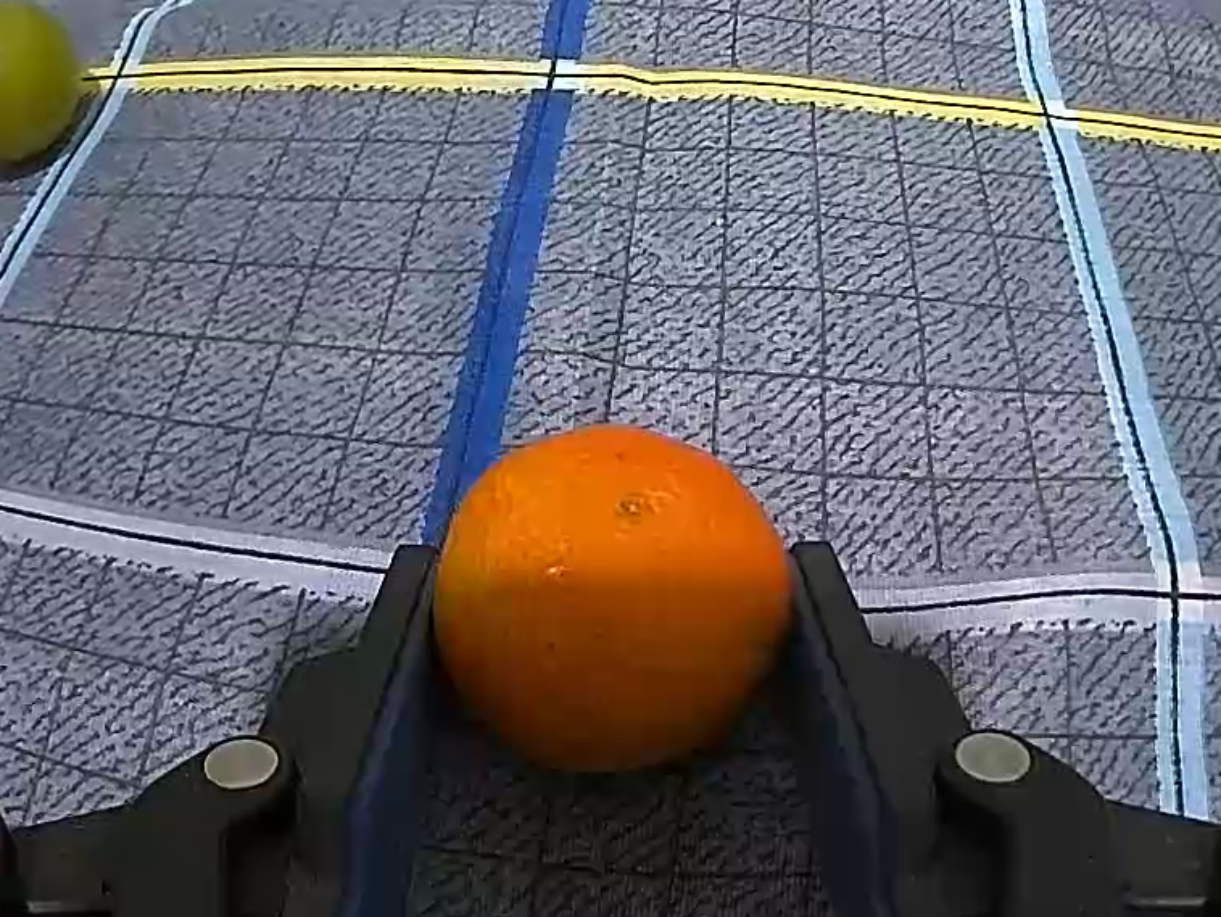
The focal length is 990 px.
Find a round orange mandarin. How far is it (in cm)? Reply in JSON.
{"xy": [609, 595], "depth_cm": 9.6}
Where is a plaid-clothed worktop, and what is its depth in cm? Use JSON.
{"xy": [936, 274], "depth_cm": 16.2}
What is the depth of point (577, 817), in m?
0.109
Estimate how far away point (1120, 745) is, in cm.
10.9
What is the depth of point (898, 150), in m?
0.183
